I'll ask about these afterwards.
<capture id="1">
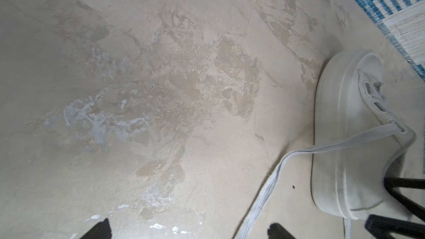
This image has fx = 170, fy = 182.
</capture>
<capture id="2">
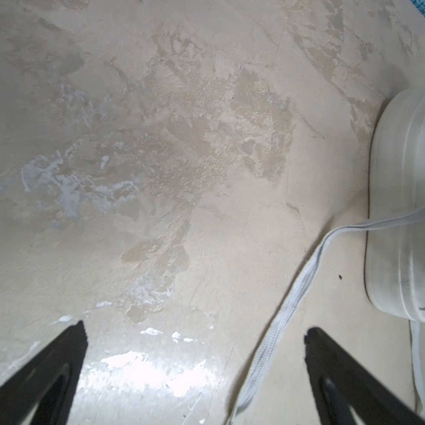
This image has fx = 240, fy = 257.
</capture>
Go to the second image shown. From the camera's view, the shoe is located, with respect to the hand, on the right.
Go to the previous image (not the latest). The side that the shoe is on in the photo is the right.
